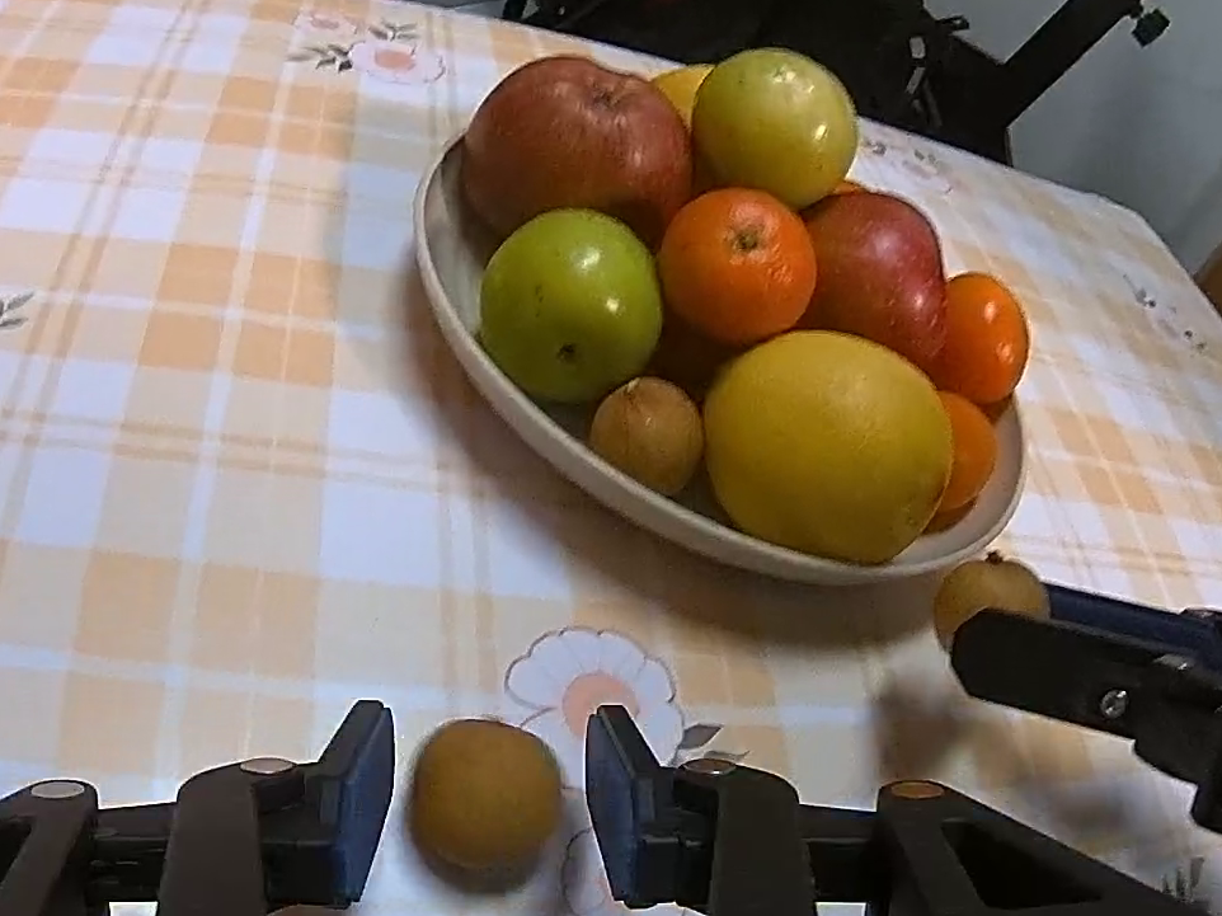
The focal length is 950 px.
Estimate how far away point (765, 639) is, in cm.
21.9
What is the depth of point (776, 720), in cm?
20.5
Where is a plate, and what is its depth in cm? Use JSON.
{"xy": [558, 440], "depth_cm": 20.4}
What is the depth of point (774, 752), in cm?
20.1
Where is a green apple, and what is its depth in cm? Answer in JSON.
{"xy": [572, 291], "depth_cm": 21.4}
